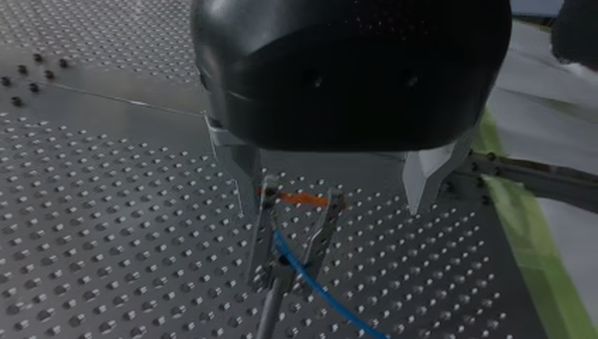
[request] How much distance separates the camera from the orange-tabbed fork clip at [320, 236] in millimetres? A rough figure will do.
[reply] 177
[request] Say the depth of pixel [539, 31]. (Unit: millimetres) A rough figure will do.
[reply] 1013
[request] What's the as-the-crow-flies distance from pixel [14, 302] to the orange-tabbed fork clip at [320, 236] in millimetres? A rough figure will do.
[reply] 228
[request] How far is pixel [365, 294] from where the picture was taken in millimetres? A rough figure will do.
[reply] 339
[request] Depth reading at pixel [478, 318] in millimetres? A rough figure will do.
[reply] 344
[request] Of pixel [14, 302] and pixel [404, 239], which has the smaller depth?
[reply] pixel [14, 302]
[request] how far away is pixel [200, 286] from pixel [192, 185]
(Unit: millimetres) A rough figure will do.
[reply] 110
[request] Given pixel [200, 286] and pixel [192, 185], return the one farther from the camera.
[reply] pixel [192, 185]
